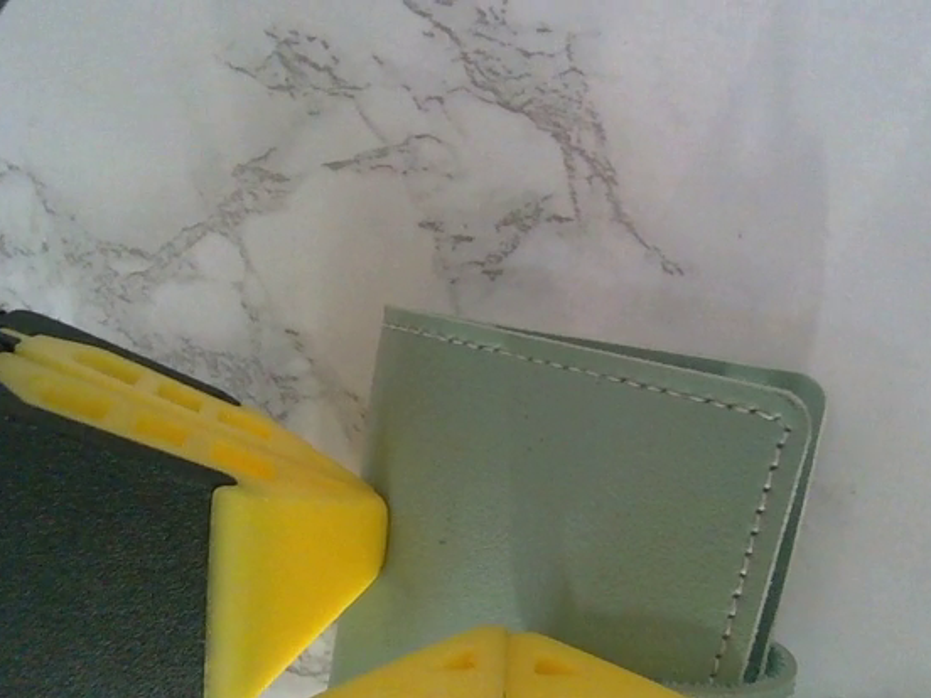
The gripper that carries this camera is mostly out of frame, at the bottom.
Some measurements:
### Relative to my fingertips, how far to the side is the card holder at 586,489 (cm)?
1.2 right

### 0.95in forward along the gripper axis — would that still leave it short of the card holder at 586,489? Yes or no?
No

